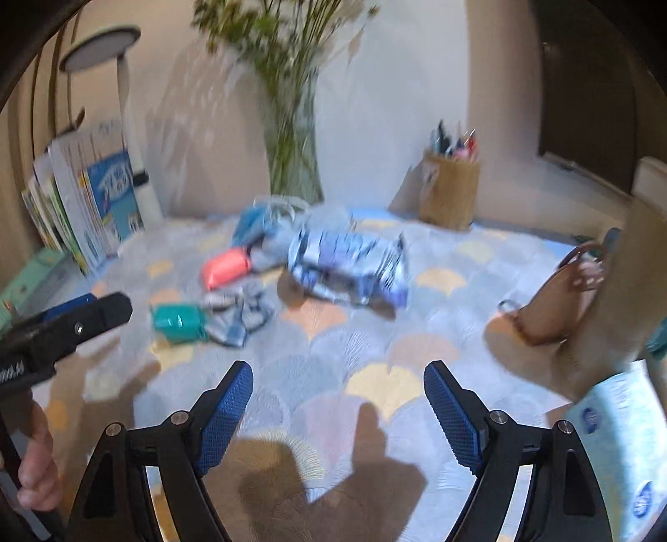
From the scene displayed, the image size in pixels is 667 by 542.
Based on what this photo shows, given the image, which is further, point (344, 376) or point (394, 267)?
point (394, 267)

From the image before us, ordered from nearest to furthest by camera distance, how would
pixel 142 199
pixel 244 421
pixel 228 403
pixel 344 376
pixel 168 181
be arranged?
pixel 228 403 → pixel 244 421 → pixel 344 376 → pixel 142 199 → pixel 168 181

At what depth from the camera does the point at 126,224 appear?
41.3cm

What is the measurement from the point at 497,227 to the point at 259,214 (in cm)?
40.5

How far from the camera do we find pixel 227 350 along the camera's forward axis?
205 mm

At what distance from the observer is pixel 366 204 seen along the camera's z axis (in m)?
0.443

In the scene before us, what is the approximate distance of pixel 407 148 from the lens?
36.7 centimetres

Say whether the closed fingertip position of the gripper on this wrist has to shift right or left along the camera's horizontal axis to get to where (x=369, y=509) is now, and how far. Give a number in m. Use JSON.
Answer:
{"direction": "right", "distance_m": 0.019}

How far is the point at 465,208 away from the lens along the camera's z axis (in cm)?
33.5

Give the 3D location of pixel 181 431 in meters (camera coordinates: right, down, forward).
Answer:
(-0.048, 0.042, 0.061)

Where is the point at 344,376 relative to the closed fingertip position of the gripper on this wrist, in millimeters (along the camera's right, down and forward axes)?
(5, 24, 55)

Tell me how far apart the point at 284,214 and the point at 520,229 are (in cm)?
43.8

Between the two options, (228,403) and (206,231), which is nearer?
(228,403)

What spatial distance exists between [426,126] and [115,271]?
0.575m

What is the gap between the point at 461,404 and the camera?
0.248 ft

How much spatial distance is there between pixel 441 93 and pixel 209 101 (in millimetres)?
404

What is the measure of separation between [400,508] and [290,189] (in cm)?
41.4

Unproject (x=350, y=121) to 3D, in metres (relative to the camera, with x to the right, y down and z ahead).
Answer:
(0.024, -0.284, 0.348)

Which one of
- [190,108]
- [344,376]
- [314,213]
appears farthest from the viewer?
[190,108]

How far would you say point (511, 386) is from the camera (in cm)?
16.0

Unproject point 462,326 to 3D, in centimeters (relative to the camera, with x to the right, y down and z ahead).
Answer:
(11.6, 2.8, 21.4)

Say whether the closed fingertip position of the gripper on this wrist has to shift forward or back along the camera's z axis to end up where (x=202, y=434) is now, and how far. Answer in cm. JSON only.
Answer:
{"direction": "back", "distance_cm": 6.8}

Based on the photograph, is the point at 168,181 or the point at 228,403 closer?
the point at 228,403

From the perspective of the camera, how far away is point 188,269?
12.13 inches

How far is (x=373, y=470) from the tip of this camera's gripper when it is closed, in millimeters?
73

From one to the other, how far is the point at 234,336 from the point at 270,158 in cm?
28.3

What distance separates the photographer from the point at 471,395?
0.260 feet
